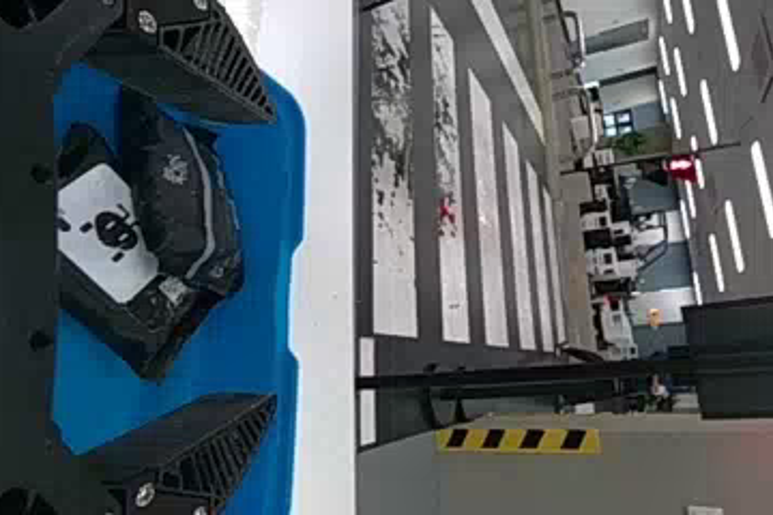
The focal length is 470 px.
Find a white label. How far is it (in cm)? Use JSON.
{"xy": [99, 237], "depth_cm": 26.1}
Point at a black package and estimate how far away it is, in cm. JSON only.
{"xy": [183, 198], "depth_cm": 28.9}
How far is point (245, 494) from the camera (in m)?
0.305
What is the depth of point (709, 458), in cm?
191.1
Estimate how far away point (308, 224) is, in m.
0.484
